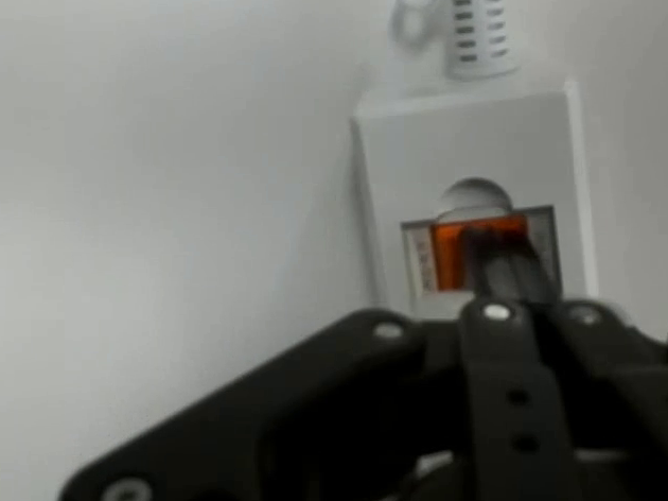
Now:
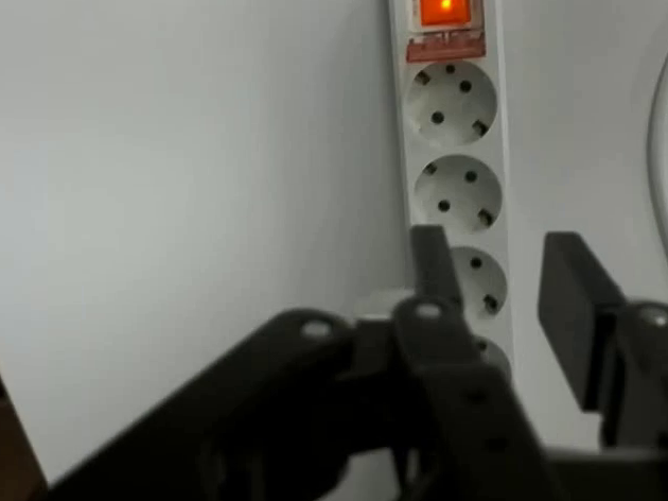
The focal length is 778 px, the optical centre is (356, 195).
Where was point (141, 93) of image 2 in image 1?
out of view
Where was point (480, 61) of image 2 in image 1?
hidden
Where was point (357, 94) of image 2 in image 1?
hidden
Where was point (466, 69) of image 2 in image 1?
hidden
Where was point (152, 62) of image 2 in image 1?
out of view
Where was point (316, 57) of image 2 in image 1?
[260, 298]
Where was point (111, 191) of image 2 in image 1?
out of view
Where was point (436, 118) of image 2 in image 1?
hidden
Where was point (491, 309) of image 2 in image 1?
out of view
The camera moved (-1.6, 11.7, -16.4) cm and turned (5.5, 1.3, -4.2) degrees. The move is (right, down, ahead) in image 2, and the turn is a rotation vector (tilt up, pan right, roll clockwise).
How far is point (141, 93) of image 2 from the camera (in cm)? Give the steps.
In image 1: out of view, so can't triangulate
Depth: about 40.1 cm
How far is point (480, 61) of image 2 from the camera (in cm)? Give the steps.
In image 1: hidden, so can't triangulate
Depth: about 33.8 cm
